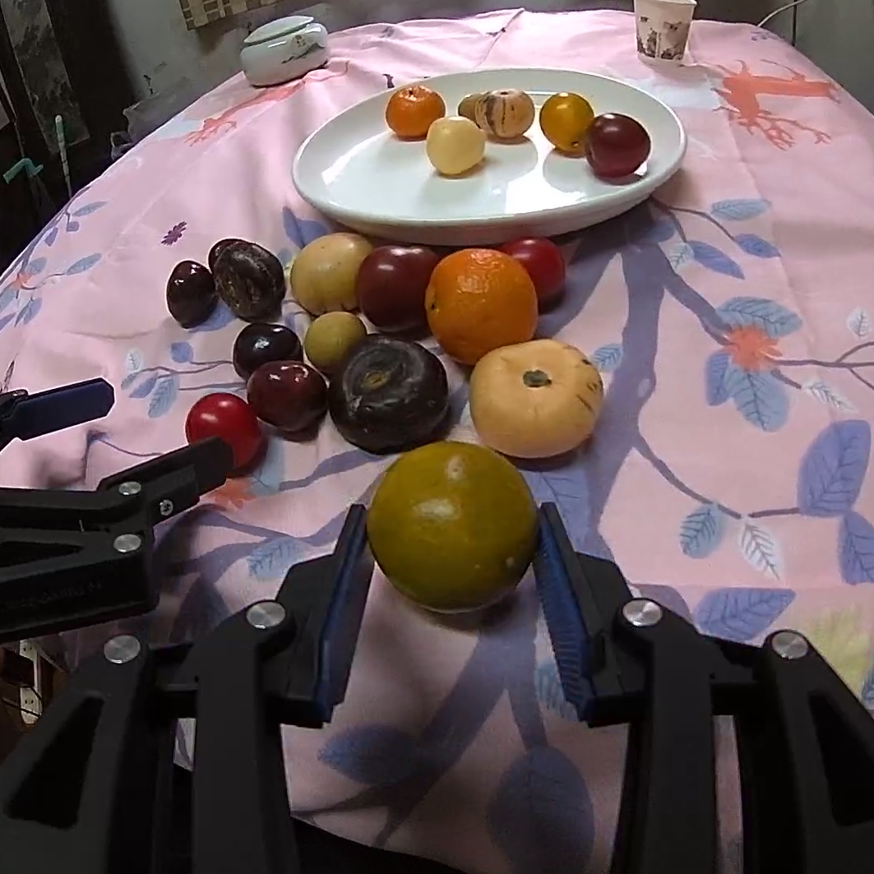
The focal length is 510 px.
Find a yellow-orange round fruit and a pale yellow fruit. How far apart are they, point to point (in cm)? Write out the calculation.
Yellow-orange round fruit: pixel (478, 293), depth ≈ 18.0 cm
Pale yellow fruit: pixel (538, 393), depth ≈ 16.2 cm
Offset across the image ≈ 4.0 cm
Depth offset = 18.0 − 16.2 = 1.8 cm
Straight-line distance = √(offset across the image² + depth offset²) = √(4.0² + 1.8²) = 4.4 cm
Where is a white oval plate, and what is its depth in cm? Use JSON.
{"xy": [355, 170], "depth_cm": 32.7}
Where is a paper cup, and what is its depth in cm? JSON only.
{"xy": [666, 15], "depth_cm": 38.3}
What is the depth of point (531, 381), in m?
0.167
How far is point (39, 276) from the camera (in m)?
0.359
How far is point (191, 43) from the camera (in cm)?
116.1
